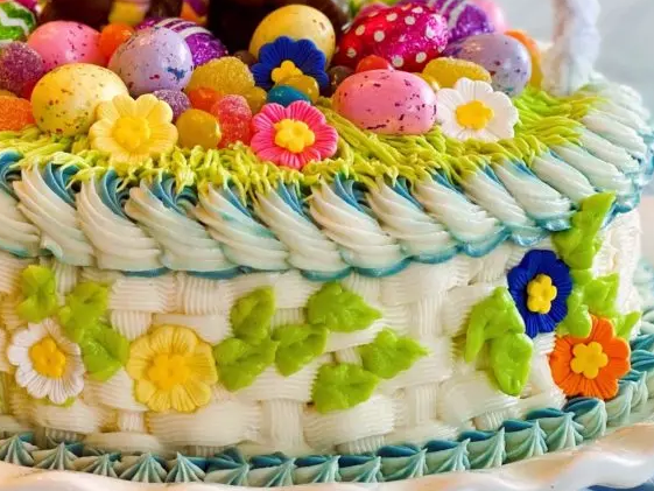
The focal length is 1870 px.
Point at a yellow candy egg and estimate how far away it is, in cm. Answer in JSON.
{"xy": [74, 96], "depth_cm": 50.9}
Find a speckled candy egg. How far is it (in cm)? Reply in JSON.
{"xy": [396, 36], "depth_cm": 54.4}
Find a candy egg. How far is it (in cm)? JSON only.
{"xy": [386, 102], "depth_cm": 50.7}
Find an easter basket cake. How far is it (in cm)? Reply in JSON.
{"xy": [224, 130], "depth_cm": 50.6}
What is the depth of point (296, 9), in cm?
55.5
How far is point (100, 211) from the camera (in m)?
0.474
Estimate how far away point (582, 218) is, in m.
0.490
